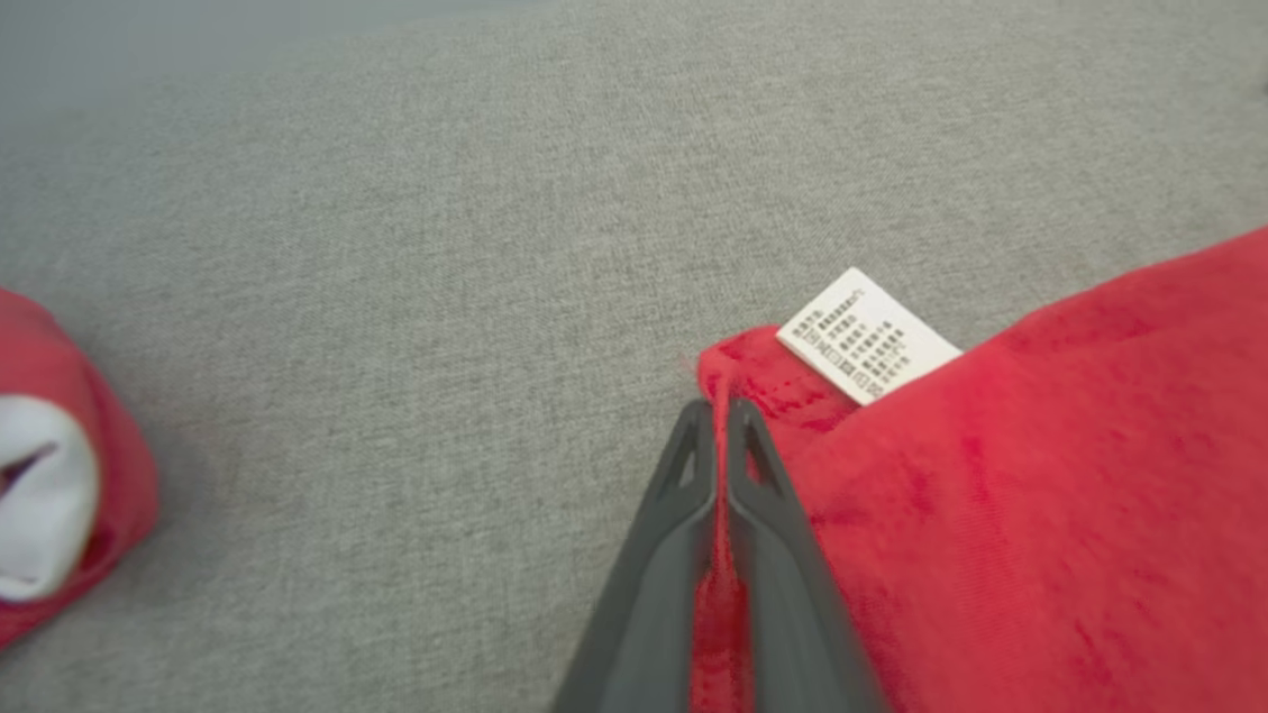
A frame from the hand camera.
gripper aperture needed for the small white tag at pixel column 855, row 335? To fit around the small white tag at pixel column 855, row 335, the fingers should spread 0.027 m.
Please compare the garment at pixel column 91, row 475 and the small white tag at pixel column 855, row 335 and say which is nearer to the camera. Measured from the camera, the closer of the garment at pixel column 91, row 475 and the small white tag at pixel column 855, row 335 is the garment.
